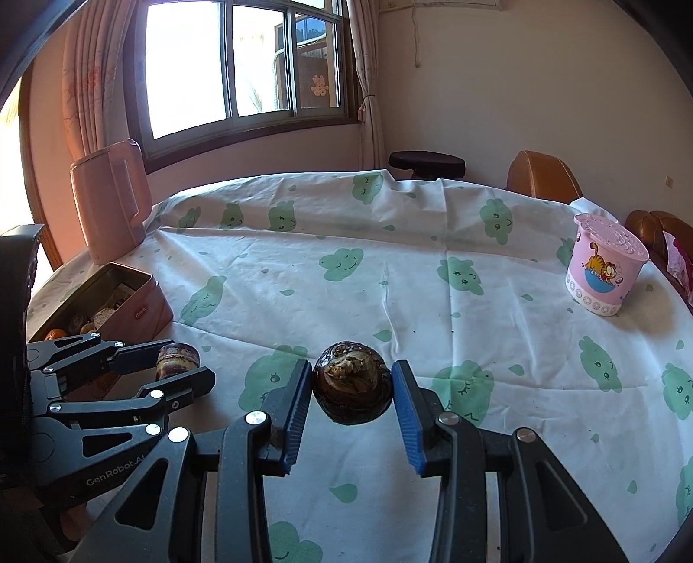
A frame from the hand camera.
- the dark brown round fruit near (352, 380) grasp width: 3 cm
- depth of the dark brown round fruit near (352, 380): 11 cm
